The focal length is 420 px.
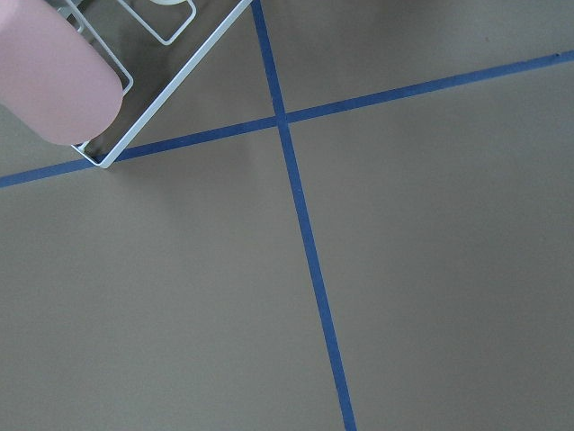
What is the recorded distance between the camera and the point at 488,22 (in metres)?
0.40

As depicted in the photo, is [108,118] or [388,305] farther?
[388,305]

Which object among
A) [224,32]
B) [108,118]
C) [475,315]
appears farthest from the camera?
[224,32]

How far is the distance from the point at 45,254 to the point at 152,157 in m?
0.13

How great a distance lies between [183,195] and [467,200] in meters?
0.26

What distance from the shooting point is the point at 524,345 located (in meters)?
0.37

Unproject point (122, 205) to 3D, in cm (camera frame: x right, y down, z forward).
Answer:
(-15.3, -0.9, 39.0)

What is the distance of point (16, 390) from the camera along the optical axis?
380 mm

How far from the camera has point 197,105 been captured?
0.40 metres

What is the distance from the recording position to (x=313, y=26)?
0.40m

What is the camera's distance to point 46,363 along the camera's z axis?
1.250ft

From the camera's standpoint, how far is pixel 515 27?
39.4 centimetres

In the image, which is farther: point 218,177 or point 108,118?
point 218,177

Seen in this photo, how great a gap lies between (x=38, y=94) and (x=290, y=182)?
0.21 m

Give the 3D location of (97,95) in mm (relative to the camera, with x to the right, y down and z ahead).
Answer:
(-140, -88, 309)

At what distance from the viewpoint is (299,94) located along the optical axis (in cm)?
39.4

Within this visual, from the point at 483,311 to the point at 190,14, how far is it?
0.39 m

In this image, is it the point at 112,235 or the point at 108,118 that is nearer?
the point at 108,118

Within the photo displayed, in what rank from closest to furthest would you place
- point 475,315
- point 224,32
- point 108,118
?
point 108,118
point 475,315
point 224,32

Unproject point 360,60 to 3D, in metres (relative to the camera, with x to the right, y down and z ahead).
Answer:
(0.069, -0.146, 0.395)

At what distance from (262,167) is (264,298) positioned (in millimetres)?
120

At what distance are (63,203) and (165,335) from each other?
0.510 ft

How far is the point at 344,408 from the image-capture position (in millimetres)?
372
